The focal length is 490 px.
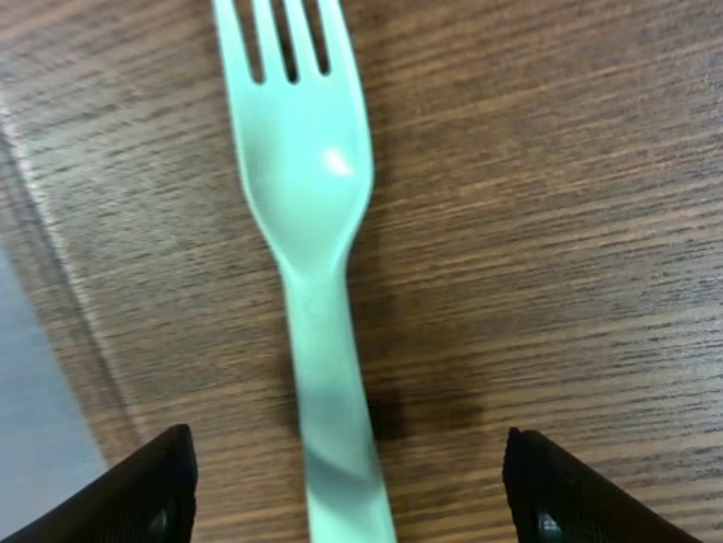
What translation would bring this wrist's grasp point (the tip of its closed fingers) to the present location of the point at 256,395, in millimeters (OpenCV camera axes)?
(-24, -6, 18)

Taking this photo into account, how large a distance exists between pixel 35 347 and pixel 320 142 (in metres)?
0.087

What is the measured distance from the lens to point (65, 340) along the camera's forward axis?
0.379 feet

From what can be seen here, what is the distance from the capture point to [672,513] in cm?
10.8

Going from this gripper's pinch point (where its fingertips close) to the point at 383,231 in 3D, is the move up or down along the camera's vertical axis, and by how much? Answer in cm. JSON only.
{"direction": "up", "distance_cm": 4.2}

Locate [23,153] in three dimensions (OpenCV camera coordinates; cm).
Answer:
(-7.2, -2.5, 10.3)

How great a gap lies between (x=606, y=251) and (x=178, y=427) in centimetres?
8.7

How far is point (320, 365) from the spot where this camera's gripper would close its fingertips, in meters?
0.019

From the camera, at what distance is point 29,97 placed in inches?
3.93

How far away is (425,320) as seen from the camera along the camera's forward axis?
4.04 inches

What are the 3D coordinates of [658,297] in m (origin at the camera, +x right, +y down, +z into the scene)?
(0.058, 0.005, 0.095)

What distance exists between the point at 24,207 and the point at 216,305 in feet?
0.155

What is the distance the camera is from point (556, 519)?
74mm

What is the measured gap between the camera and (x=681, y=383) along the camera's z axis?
99mm

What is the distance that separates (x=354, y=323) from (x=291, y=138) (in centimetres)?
4.0

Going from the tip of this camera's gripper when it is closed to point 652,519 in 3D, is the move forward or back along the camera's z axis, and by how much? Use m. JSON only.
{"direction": "back", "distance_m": 0.035}

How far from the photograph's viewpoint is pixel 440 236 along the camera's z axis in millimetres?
97

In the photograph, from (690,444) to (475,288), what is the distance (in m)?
0.058

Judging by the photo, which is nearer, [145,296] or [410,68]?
[410,68]

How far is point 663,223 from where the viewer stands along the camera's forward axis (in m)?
0.091

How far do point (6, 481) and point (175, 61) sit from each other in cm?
12.0

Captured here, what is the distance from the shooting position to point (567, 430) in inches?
4.16

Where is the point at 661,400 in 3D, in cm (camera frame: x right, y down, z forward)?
(6.3, 2.7, 10.1)

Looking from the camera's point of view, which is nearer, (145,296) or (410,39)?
(410,39)

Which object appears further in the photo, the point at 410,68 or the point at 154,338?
the point at 154,338
